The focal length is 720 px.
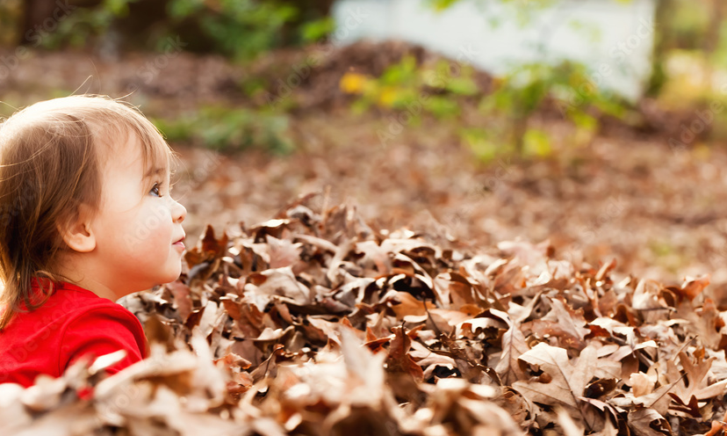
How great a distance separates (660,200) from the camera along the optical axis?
8.87m

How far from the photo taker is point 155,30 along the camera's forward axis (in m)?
20.1

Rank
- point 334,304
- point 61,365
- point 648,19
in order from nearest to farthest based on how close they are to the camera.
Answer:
point 61,365
point 334,304
point 648,19

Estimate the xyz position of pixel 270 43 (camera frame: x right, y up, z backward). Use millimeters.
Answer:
(-2020, 3803, -15593)

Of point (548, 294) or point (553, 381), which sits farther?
point (548, 294)

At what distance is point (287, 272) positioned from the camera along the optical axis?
2.29m

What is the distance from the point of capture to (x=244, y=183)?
7.86 metres

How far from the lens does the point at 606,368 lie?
188cm

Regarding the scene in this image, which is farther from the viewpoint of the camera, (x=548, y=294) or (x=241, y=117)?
(x=241, y=117)

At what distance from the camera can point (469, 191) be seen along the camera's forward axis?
28.0 ft

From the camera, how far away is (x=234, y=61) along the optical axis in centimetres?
1444

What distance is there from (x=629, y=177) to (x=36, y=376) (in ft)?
31.4

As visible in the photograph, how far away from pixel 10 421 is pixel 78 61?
16980 millimetres

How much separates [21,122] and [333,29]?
623 cm

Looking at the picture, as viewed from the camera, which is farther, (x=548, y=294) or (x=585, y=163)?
(x=585, y=163)

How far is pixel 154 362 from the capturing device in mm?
1147

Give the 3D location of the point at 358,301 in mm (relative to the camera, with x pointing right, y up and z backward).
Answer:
(-15, -256, -2216)

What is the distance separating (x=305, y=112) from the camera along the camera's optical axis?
13153 mm

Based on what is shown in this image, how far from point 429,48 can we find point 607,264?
49.4 ft

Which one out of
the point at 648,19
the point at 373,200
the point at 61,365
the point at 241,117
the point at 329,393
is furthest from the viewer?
the point at 648,19

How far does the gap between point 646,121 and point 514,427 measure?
14530 mm

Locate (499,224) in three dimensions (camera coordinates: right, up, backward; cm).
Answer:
(137, -7, -724)

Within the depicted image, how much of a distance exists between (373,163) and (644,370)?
7.78m
